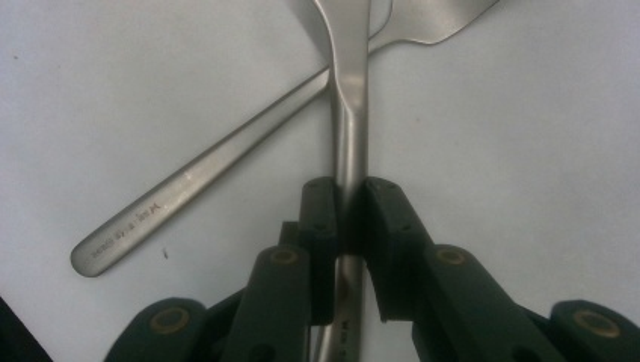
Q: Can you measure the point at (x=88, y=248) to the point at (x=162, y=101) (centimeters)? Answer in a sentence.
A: A string stretched from the point at (x=88, y=248) to the point at (x=162, y=101) would measure 5.7 centimeters.
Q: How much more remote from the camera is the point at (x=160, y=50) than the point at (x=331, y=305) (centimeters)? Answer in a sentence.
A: In this image, the point at (x=160, y=50) is behind the point at (x=331, y=305) by roughly 3.3 centimeters.
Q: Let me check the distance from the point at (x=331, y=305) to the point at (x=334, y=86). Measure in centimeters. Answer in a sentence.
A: Taking depth into account, the point at (x=331, y=305) and the point at (x=334, y=86) are 5.5 centimeters apart.
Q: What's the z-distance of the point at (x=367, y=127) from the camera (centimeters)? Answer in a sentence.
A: The point at (x=367, y=127) sits 9.7 centimeters from the camera.
